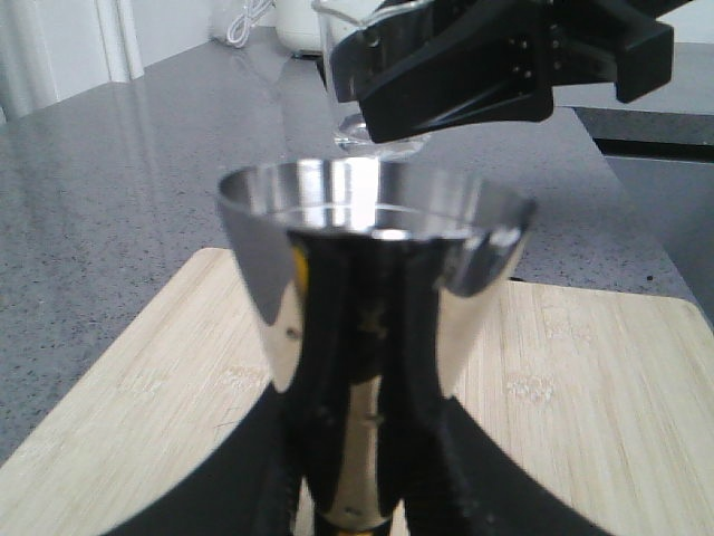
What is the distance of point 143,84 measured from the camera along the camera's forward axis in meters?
0.766

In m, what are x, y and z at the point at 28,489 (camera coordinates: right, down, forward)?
(-0.113, 0.083, 0.189)

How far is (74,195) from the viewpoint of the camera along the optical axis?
0.444 m

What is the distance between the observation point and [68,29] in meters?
0.692

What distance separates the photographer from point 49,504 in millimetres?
185

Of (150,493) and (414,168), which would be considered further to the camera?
(150,493)

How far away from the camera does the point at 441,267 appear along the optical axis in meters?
0.063

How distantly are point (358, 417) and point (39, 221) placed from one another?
0.402m

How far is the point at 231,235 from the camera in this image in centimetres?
7.2

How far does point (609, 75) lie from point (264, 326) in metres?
0.161

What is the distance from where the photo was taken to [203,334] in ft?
0.864

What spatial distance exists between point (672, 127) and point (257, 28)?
33.84 inches

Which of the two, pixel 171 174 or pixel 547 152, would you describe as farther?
pixel 547 152

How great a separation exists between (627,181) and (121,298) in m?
0.649

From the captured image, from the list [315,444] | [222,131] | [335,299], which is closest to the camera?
[335,299]

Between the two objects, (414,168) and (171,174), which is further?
(171,174)

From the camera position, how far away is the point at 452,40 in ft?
0.661

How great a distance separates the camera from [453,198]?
9.9 centimetres

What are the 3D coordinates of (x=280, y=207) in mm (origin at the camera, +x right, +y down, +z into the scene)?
(-14, -7, 97)

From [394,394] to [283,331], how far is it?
18 mm

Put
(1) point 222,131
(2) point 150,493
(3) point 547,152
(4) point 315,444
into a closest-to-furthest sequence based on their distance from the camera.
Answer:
1. (4) point 315,444
2. (2) point 150,493
3. (3) point 547,152
4. (1) point 222,131

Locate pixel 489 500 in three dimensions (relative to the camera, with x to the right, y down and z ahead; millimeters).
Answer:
(16, 30, 66)

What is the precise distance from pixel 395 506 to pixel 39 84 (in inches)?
28.26
